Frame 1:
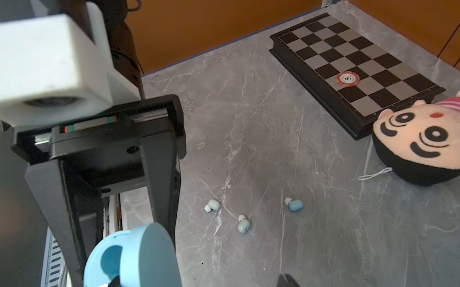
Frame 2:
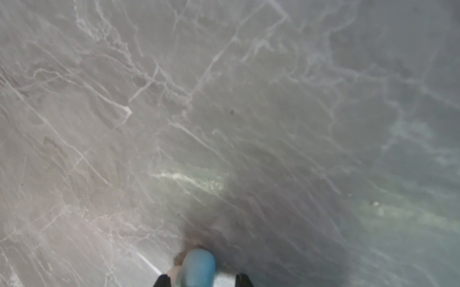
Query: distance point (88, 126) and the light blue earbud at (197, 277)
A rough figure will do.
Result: ~0.08 m
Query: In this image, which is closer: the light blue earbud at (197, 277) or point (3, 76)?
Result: the light blue earbud at (197, 277)
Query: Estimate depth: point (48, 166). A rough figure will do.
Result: ~0.11 m
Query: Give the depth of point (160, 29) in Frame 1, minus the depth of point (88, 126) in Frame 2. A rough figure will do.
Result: 0.51 m
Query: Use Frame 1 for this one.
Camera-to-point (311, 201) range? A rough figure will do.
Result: ~0.39 m
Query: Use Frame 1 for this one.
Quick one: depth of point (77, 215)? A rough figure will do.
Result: ~0.12 m
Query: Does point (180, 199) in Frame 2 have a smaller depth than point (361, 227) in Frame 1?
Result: yes
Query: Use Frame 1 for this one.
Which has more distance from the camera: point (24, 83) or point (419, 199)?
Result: point (419, 199)
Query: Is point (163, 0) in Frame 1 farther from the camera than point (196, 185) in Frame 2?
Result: yes
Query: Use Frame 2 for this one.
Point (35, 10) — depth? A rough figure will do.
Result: ~0.10 m
